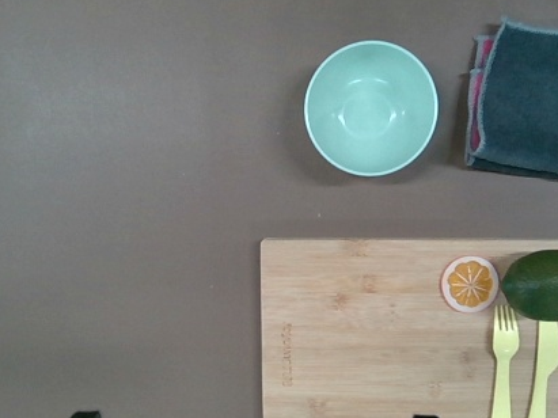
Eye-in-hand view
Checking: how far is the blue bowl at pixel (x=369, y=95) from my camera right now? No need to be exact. about 51 cm
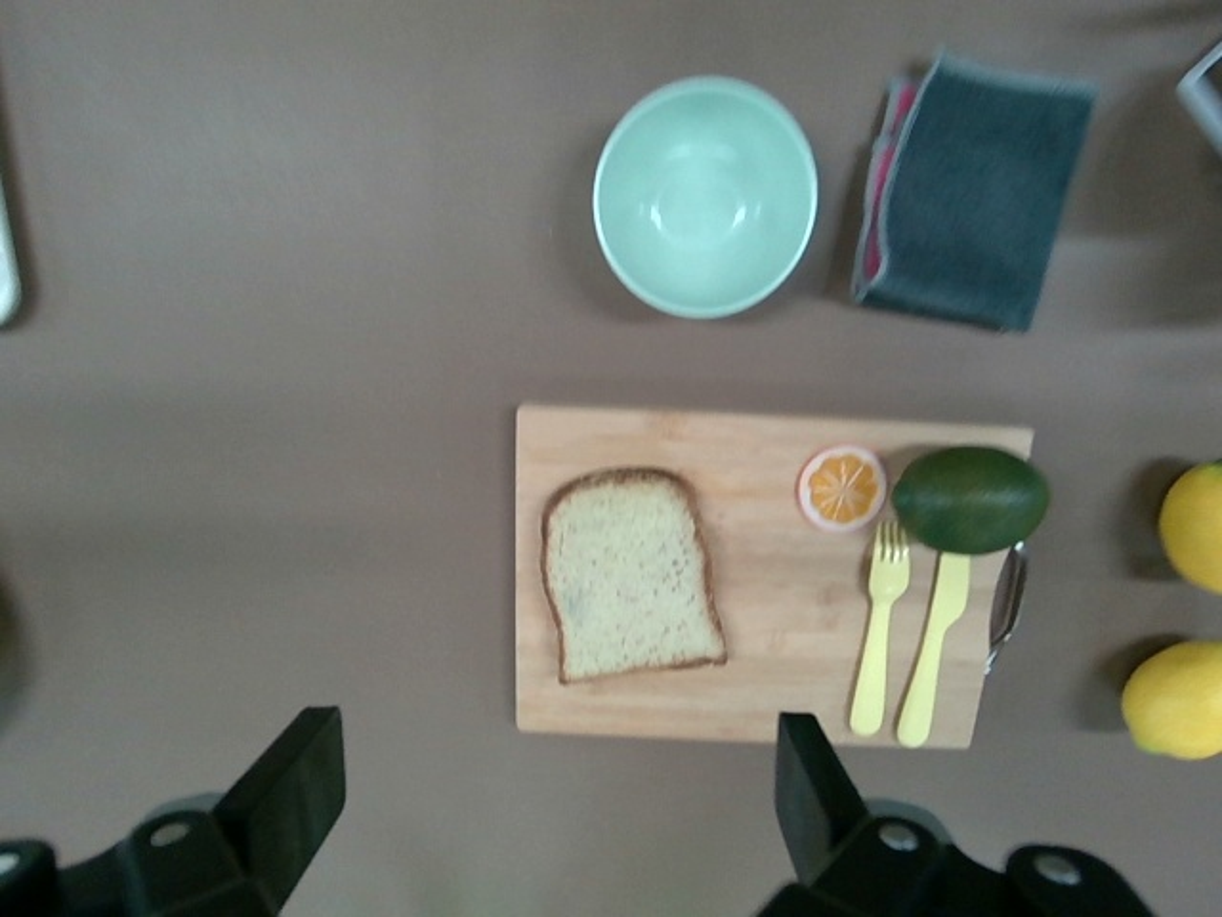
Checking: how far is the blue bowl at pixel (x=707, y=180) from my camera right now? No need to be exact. about 43 cm
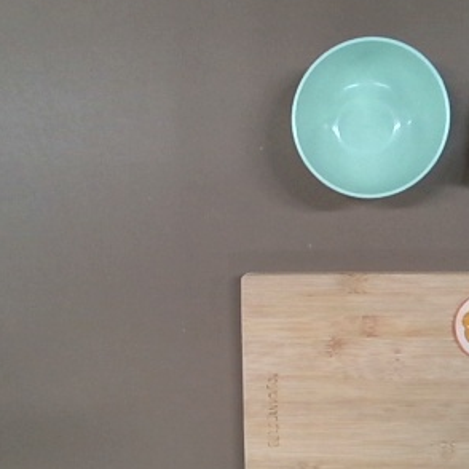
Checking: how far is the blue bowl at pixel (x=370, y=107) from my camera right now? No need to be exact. about 51 cm
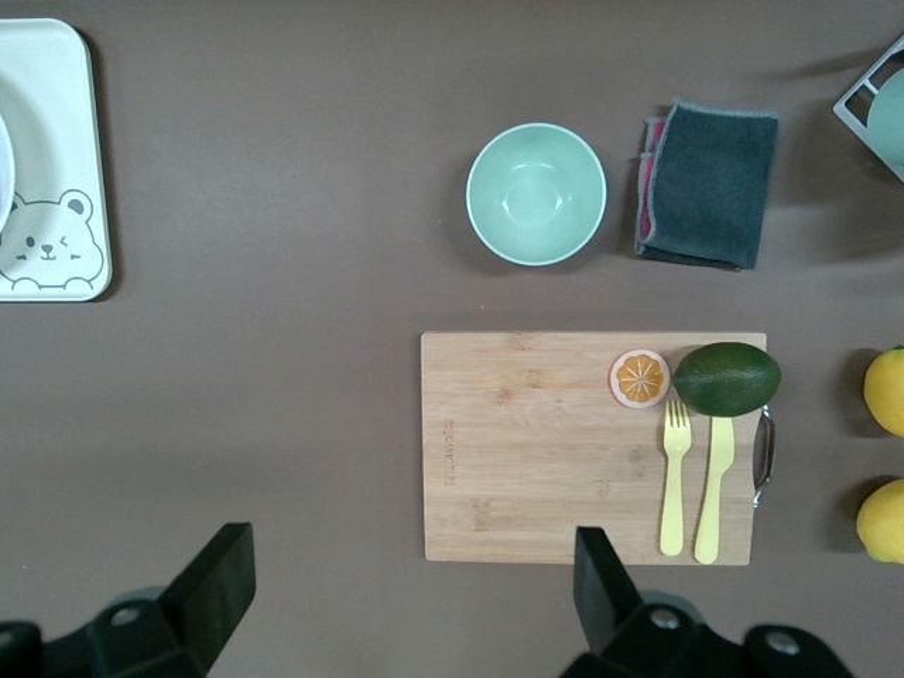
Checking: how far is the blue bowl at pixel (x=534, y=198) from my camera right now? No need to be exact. about 51 cm
